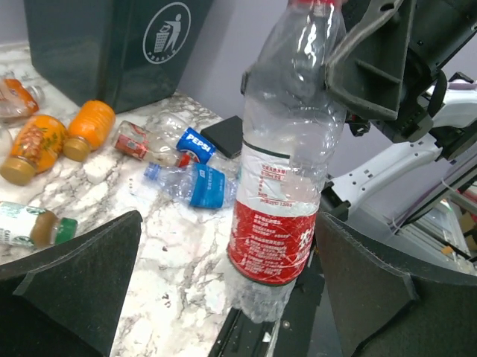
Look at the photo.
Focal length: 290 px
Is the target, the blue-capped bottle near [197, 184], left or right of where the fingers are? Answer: left
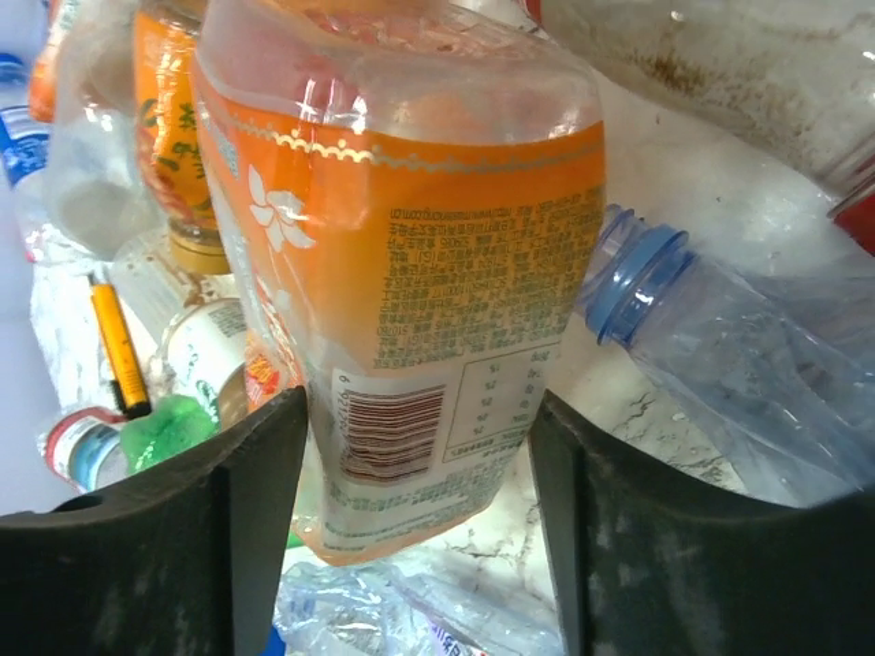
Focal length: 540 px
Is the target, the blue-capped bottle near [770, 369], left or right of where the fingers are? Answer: right
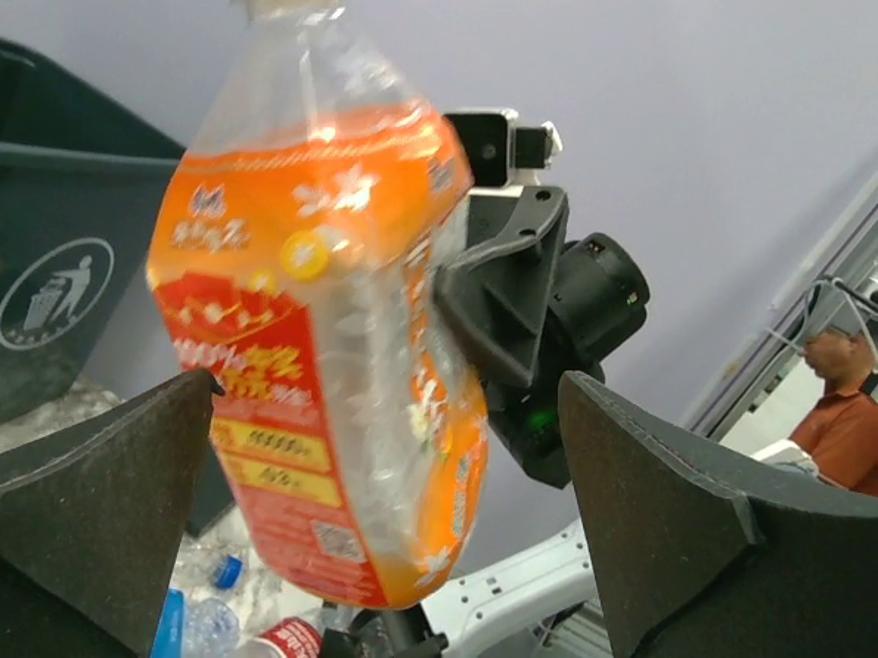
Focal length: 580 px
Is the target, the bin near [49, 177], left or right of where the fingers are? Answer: left
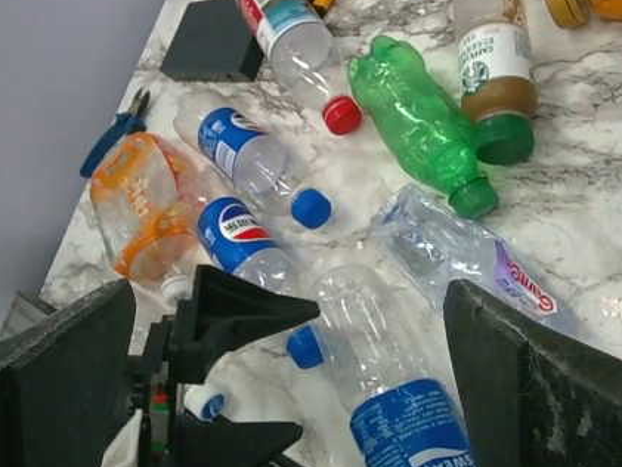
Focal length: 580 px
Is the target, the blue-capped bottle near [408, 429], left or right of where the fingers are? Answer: right
